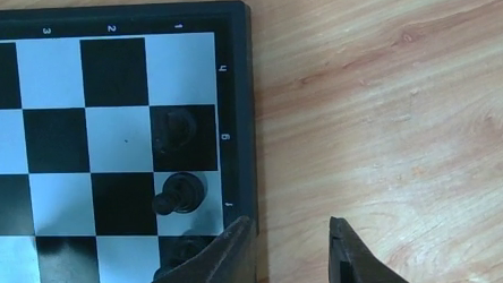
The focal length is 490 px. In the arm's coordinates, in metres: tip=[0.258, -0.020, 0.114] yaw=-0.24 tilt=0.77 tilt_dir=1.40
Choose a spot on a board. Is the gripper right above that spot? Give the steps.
Board: pixel (26, 117)
Where the gripper would land: (311, 185)
Gap right in the picture ≈ -0.136 m
Gap up in the picture ≈ 0.035 m
Picture right, in the arm's axes = (cos(yaw), sin(yaw)) = (cos(-0.24), sin(-0.24)) = (0.971, -0.238)
Picture up, in the arm's axes = (-sin(yaw), cos(yaw)) = (0.238, 0.971)
Move = gap right · picture right + gap up · picture up = -0.136 · (0.971, -0.238) + 0.035 · (0.238, 0.971) = (-0.124, 0.066) m
New position = tip + move = (0.258, -0.020) + (-0.124, 0.066) = (0.134, 0.046) m
Length of the move = √((-0.124)² + 0.066²) = 0.140 m
Lined up (within 0.02 m)? 0.140 ≥ 0.02, so no
